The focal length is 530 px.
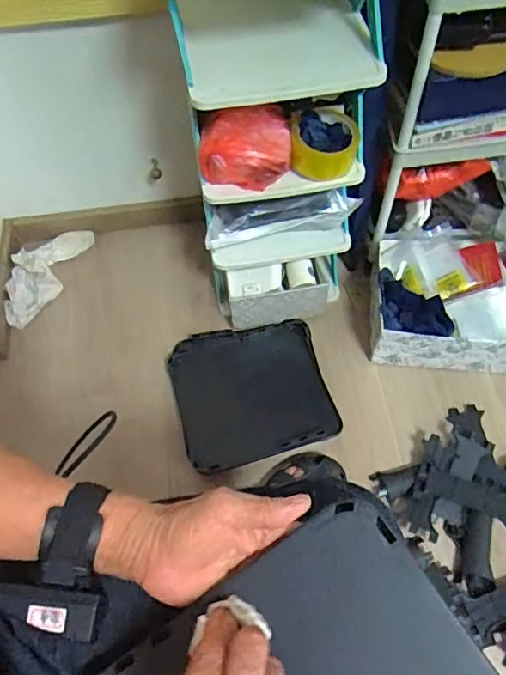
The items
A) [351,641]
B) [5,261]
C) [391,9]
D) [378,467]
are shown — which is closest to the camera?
[351,641]

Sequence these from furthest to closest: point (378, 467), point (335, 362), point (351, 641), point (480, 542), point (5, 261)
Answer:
point (5, 261) > point (335, 362) > point (378, 467) > point (480, 542) > point (351, 641)

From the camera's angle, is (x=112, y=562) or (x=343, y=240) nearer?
(x=112, y=562)

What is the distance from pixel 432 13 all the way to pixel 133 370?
70.2 cm

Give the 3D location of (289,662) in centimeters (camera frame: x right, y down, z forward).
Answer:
(2.3, 21.0, 33.9)

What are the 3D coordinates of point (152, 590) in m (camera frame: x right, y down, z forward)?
(-0.068, 0.170, 0.352)

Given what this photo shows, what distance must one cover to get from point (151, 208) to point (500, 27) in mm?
690

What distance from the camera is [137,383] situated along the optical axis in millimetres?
950

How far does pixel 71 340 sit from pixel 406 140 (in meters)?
0.676

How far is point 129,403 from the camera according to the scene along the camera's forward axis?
93.8 cm

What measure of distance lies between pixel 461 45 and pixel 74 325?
78.4 cm

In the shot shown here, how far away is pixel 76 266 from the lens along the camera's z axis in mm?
1106

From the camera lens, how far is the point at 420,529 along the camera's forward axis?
796mm

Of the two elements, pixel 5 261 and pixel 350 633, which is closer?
pixel 350 633

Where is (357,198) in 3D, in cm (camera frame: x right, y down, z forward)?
(17.4, -23.0, 88.0)

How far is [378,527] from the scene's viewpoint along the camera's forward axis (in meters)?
0.345

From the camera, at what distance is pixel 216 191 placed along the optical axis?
0.764 metres

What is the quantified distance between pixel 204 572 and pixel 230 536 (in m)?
0.034

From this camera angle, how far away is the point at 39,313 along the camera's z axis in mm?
1028

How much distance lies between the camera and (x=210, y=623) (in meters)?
0.325

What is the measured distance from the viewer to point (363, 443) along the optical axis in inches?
35.34

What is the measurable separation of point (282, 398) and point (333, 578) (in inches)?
23.48
